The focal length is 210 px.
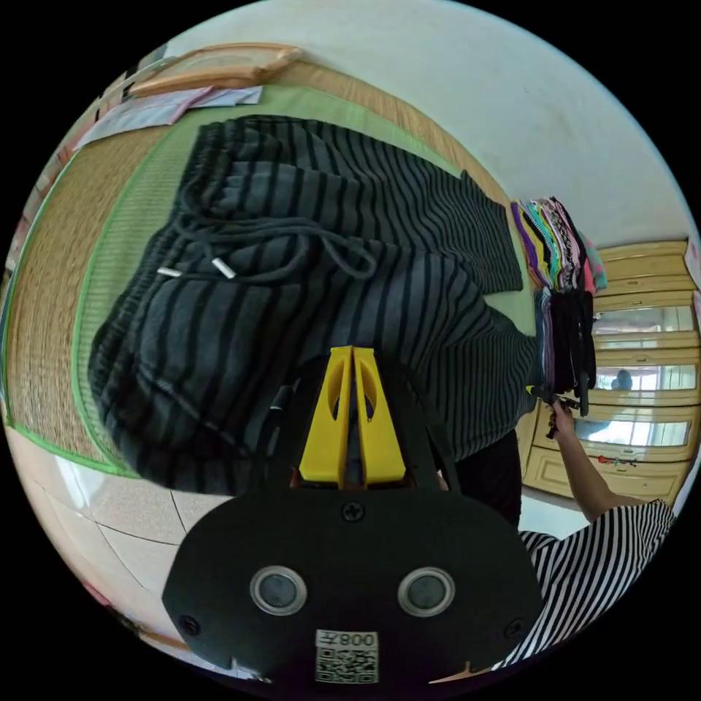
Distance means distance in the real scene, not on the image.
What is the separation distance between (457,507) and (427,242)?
13.71 inches

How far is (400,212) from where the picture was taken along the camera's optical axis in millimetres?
265

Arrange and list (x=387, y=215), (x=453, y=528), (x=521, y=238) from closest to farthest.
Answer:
(x=453, y=528) → (x=387, y=215) → (x=521, y=238)

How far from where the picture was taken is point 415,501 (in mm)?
48

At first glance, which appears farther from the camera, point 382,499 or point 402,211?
point 402,211

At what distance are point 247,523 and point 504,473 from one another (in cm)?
61.4

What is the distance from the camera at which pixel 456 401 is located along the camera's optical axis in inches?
13.08

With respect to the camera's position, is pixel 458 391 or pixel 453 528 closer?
pixel 453 528

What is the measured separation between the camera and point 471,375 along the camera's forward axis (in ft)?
1.151

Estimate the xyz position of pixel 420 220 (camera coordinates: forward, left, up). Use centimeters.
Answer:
(29.1, -11.2, 23.2)

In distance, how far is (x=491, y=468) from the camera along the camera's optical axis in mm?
404

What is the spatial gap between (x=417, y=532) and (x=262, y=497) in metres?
0.045

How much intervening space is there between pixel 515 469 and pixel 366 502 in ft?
2.049

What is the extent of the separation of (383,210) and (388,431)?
29.1 centimetres

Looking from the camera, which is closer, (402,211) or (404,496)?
(404,496)

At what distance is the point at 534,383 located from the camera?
0.591 metres

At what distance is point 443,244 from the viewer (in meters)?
0.314

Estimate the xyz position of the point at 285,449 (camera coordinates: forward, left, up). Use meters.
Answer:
(0.069, 0.025, -0.034)

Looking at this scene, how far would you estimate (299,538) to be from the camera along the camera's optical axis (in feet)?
0.131

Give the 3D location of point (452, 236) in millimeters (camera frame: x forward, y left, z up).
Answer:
(334, -191, 235)

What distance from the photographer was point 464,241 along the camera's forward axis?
0.354 m

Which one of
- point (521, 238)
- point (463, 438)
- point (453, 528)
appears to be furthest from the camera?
point (521, 238)

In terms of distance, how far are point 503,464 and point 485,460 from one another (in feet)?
0.240
